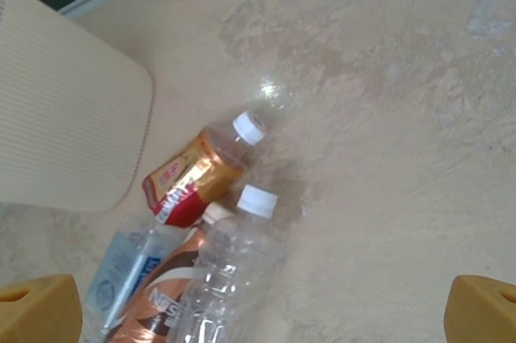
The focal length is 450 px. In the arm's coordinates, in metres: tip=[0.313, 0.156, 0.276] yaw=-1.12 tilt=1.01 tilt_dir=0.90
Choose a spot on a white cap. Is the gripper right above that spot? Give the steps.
White cap: pixel (255, 200)
Spot straight below the gripper: (498, 316)
Error right in the image ≈ -0.159 m
Error up in the image ≈ 0.091 m
Image right, in the arm's axes = (cos(yaw), sin(yaw)) = (cos(-1.12), sin(-1.12)) = (0.436, -0.900)
Image up, in the arm's axes = (-sin(yaw), cos(yaw)) = (0.900, 0.436)
Move = error right × image right + error up × image up = -0.159 × (0.436, -0.900) + 0.091 × (0.900, 0.436) = (0.013, 0.183) m
Target = tip + move = (0.313, 0.156) + (0.013, 0.183) = (0.326, 0.339) m
Length of the move = √(0.013² + 0.183²) = 0.183 m
Lined up (within 0.02 m)? 0.183 ≥ 0.02, so no
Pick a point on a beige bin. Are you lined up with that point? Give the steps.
Beige bin: pixel (17, 108)
Spot straight below the gripper: (498, 316)
Error right in the image ≈ -0.346 m
Error up in the image ≈ 0.181 m
Image right, in the arm's axes = (cos(yaw), sin(yaw)) = (cos(-1.12), sin(-1.12)) = (0.436, -0.900)
Image up, in the arm's axes = (-sin(yaw), cos(yaw)) = (0.900, 0.436)
Move = error right × image right + error up × image up = -0.346 × (0.436, -0.900) + 0.181 × (0.900, 0.436) = (0.012, 0.390) m
Target = tip + move = (0.313, 0.156) + (0.012, 0.390) = (0.325, 0.546) m
Length of the move = √(0.012² + 0.390²) = 0.390 m
Lined up (within 0.02 m)? 0.390 ≥ 0.02, so no
